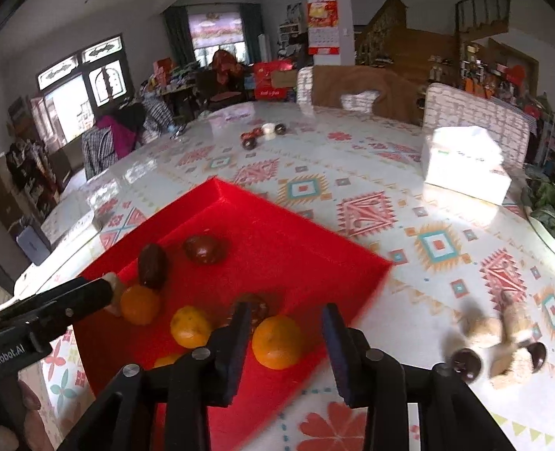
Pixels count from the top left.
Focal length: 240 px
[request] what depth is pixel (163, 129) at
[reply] approx. 0.978 meters
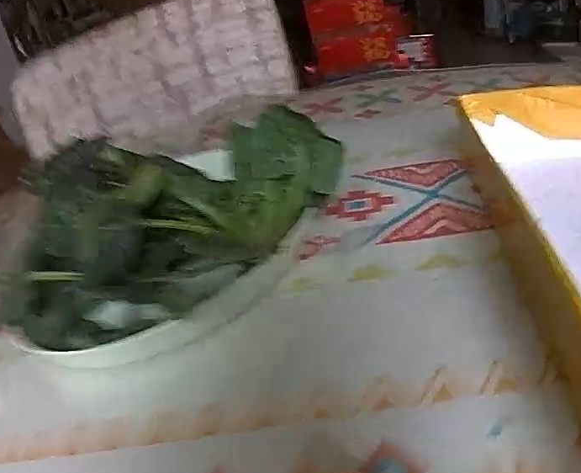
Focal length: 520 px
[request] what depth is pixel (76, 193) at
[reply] approx. 0.241 meters
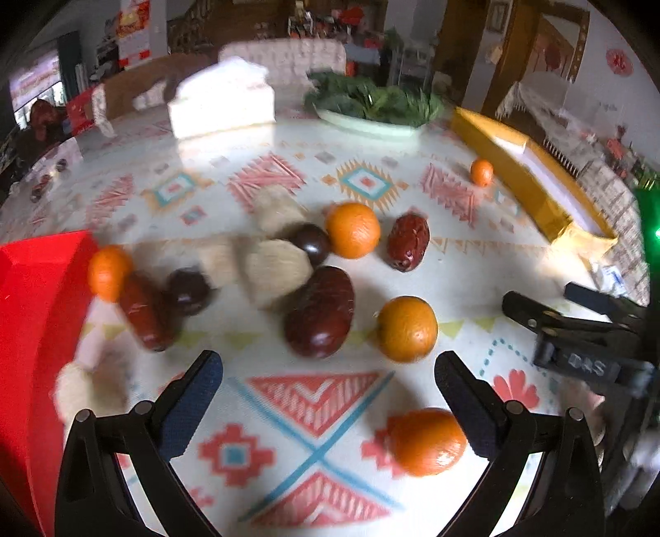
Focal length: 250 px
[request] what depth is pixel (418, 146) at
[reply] approx. 0.293 meters
